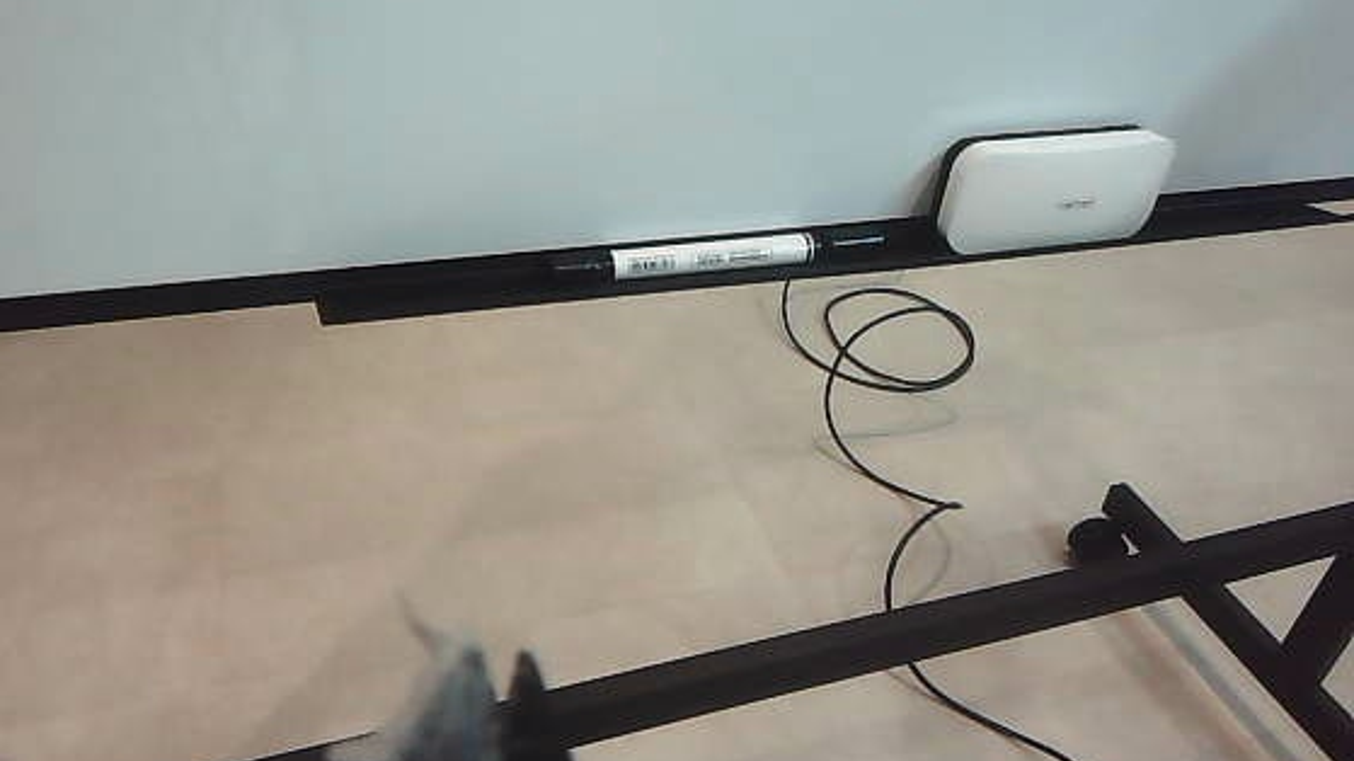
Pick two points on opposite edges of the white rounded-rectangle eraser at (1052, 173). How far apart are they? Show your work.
Physical size ≈ 6.2 cm
Edges: (1049, 132), (1059, 245)
Size in the image = sqrt((1059 - 1049)^2 + (245 - 132)^2) = 113 px
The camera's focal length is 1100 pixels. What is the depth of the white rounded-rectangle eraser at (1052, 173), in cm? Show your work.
Distance from the camera = focal length * physical size / size in the image = 1100 * 6.2 / 113 = 60.4 cm
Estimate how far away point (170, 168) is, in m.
0.45
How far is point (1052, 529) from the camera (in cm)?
135.6
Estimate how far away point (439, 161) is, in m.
0.49
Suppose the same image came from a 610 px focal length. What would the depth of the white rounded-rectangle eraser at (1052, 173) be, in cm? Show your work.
Distance from the camera = focal length * physical size / size in the image = 610 * 6.2 / 113 = 33.5 cm
